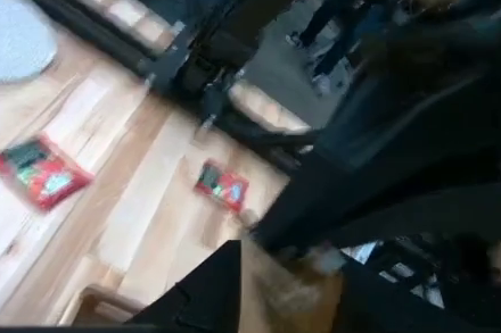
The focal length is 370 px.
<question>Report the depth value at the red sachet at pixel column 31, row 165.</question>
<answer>Close to 37.9 cm.</answer>
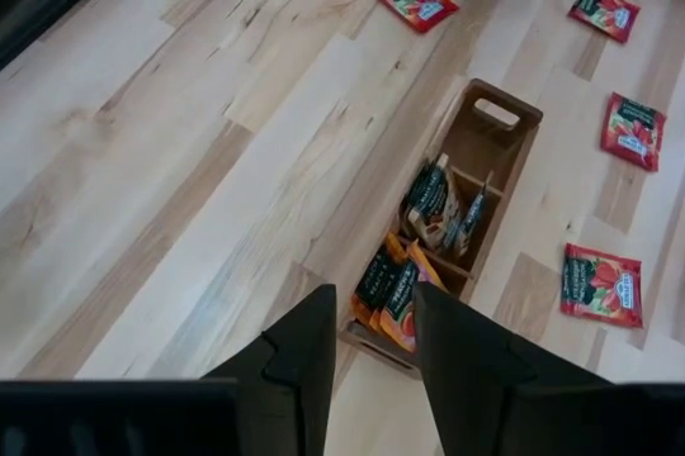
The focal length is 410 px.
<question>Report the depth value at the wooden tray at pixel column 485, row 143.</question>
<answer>Close to 39.5 cm.</answer>
